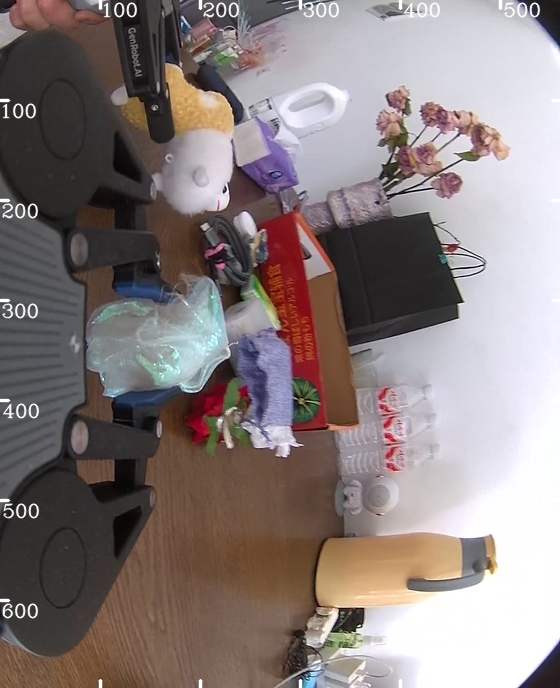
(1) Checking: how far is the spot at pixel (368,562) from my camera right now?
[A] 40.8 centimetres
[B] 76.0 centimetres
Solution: A
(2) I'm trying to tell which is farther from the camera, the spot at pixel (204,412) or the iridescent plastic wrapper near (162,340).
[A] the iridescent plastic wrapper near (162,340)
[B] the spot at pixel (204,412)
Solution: B
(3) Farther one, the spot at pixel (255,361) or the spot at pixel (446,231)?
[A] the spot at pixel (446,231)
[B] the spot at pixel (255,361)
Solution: A
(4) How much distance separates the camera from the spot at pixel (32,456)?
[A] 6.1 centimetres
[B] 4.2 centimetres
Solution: B
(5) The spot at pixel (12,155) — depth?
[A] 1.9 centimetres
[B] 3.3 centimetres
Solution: B
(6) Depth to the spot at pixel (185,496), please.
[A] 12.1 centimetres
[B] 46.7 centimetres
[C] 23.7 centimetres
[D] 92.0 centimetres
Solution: C
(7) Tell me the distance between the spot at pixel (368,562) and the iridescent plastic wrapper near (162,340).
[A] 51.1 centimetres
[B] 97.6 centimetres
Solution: A
